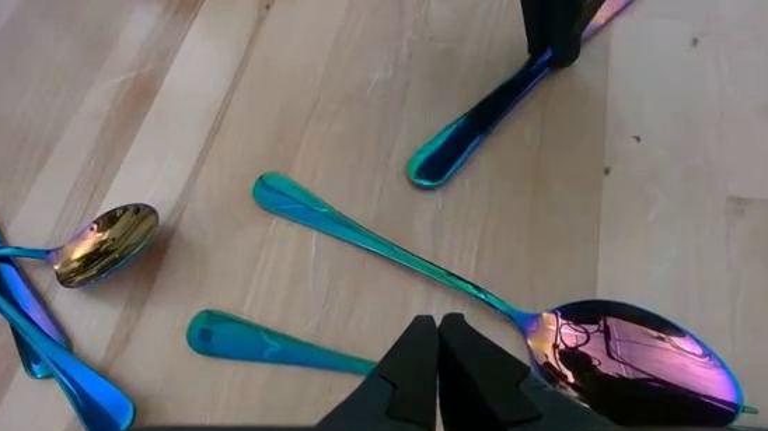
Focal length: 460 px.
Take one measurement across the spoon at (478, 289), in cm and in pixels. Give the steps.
Real size ≈ 20.3 cm
Endpoints: (257, 179), (735, 417)
Size in pixels = √((735 − 257)² + (417 − 179)²) = 534 px
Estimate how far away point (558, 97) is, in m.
0.21
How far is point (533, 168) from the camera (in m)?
0.20
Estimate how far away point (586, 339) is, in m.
0.15
